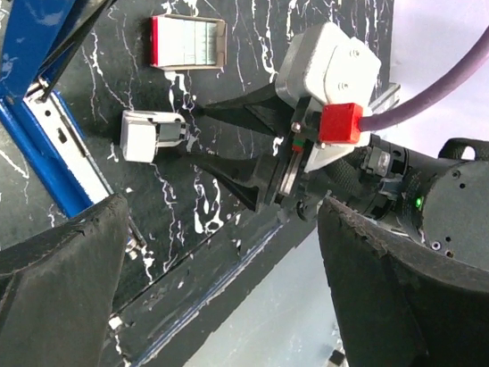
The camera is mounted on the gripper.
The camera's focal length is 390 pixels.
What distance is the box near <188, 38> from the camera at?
31.2 cm
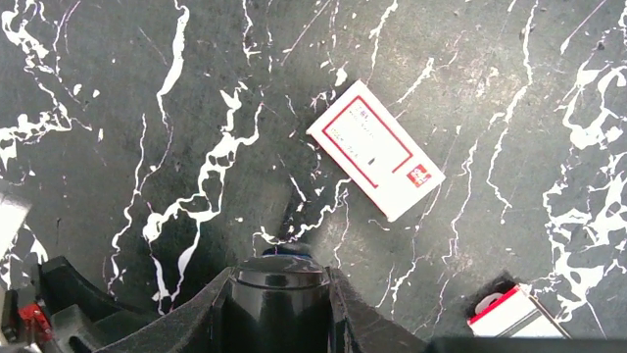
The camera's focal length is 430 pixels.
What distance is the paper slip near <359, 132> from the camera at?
22.2 cm
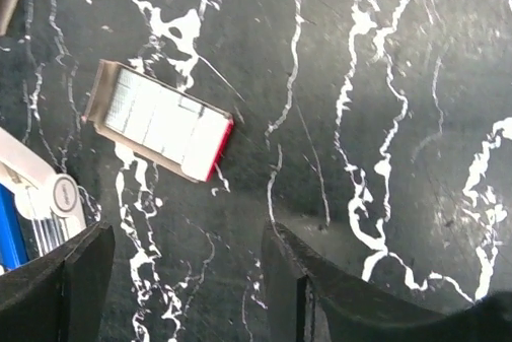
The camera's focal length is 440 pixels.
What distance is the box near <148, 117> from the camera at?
24.2 cm
